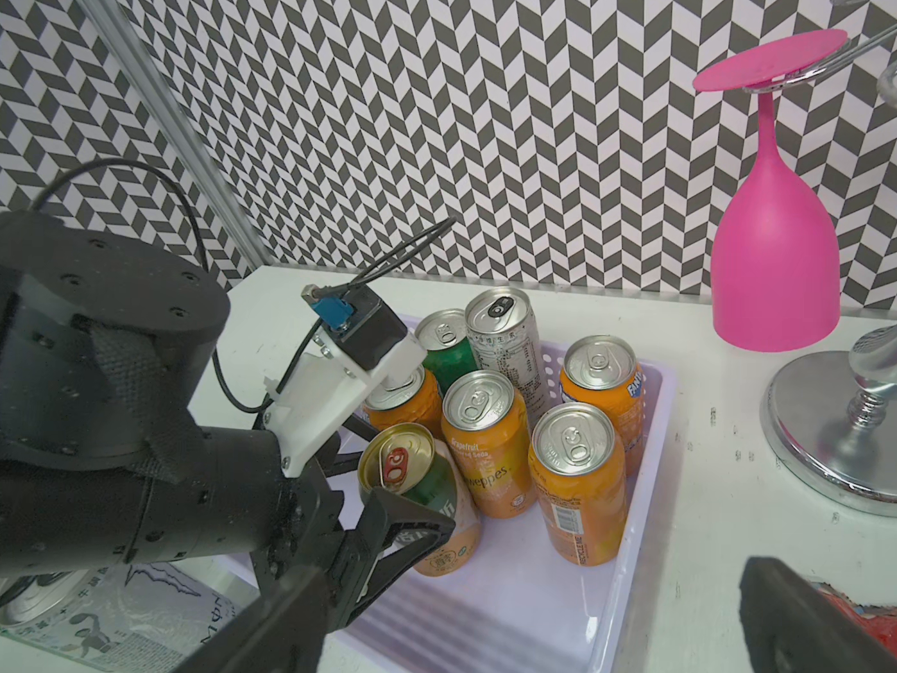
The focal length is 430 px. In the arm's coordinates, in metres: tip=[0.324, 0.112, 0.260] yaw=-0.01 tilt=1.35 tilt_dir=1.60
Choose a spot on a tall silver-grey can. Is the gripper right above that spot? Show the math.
Tall silver-grey can: pixel (502, 335)
Going straight down, the gripper lands: below the picture
Gap right in the picture ≈ -0.026 m
Gap up in the picture ≈ 0.211 m
Picture right, in the arm's axes = (cos(yaw), sin(yaw)) = (cos(-0.01), sin(-0.01)) = (1.000, -0.010)
Picture up, in the arm's axes = (-sin(yaw), cos(yaw)) = (0.010, 1.000)
Move = gap right × picture right + gap up × picture up = -0.026 × (1.000, -0.010) + 0.211 × (0.010, 1.000) = (-0.024, 0.211) m
Target = tip + move = (0.324, 0.112) + (-0.024, 0.211) = (0.300, 0.323) m
Distance to move = √((-0.024)² + 0.211²) = 0.212 m
Lined up (within 0.02 m)? 0.212 ≥ 0.02, so no
